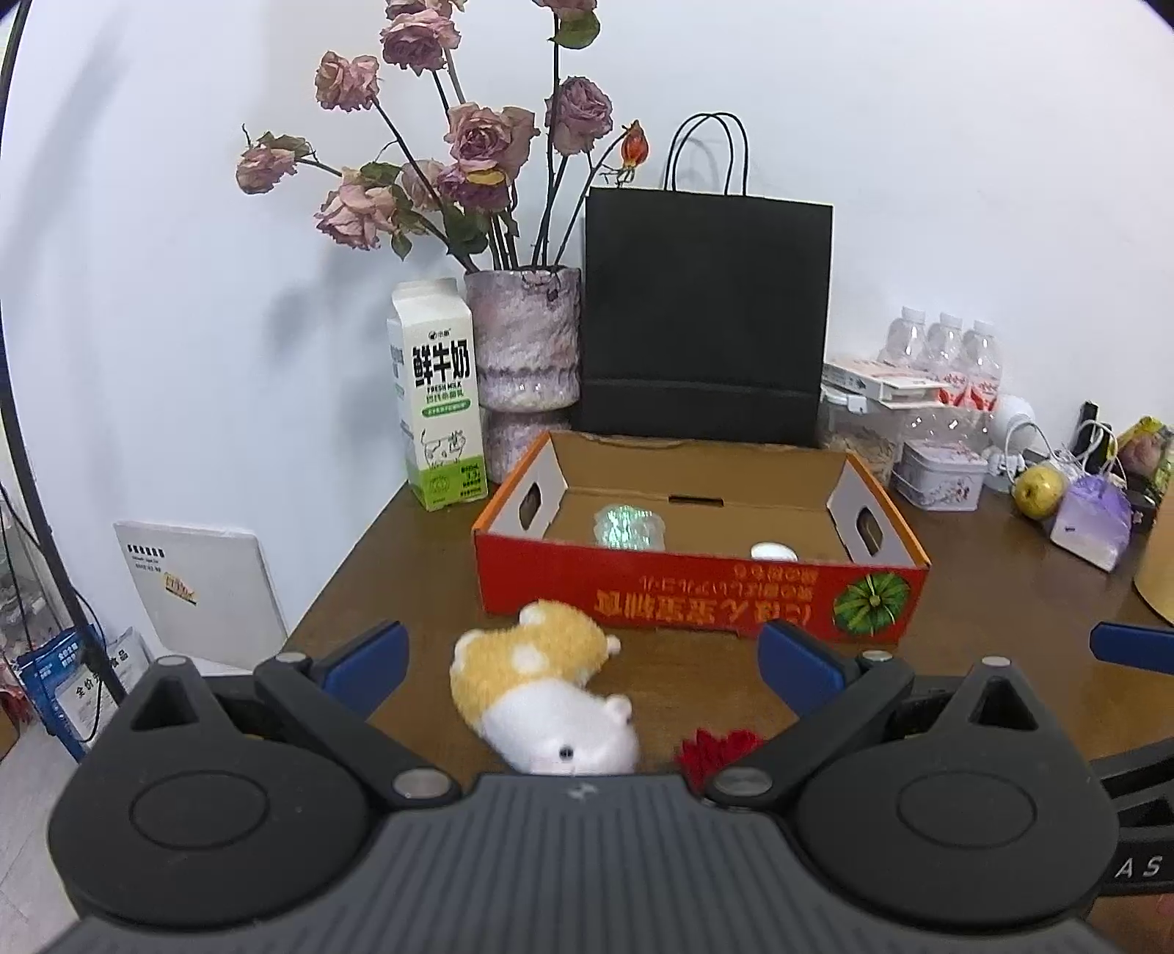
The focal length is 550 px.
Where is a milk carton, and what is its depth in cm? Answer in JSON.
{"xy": [430, 329], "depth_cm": 49.2}
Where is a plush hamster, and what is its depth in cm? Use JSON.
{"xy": [519, 680], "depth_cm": 27.1}
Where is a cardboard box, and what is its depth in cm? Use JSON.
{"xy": [853, 584], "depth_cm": 33.8}
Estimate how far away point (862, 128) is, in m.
0.503
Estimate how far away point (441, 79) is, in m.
0.515
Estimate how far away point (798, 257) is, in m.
0.479
